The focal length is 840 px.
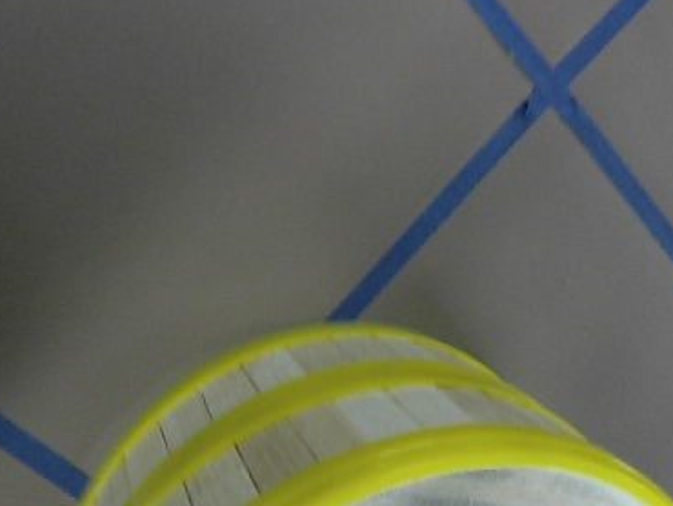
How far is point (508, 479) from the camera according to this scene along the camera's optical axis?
0.28 m

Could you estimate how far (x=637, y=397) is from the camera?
1.328ft

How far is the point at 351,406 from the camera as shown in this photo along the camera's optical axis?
289 mm

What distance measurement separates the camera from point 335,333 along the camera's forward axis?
1.136 feet

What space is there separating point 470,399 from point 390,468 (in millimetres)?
58

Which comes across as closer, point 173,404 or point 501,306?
point 173,404

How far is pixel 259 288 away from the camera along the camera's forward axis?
34.0cm

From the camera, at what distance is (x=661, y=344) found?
40.6 cm

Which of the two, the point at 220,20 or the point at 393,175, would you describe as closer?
the point at 220,20

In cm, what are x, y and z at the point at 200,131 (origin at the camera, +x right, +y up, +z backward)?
(-5.2, 4.6, -32.6)

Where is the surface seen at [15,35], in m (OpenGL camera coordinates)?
(-0.112, 0.076, -0.303)

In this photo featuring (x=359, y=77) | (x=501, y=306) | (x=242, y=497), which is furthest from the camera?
(x=501, y=306)

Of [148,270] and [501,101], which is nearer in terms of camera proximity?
[148,270]

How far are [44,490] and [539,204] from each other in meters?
0.24

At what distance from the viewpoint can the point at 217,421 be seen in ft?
0.96

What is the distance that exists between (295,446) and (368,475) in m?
0.03

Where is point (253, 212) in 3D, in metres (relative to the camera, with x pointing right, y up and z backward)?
(-0.033, 0.016, -0.336)

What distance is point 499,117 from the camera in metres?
0.36

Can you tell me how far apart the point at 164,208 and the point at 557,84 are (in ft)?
0.58

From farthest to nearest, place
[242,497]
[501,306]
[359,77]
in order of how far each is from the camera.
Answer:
[501,306], [359,77], [242,497]

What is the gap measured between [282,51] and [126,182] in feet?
0.26

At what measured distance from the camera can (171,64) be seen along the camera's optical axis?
32.0 centimetres

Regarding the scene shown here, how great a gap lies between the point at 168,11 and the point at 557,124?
0.565 ft
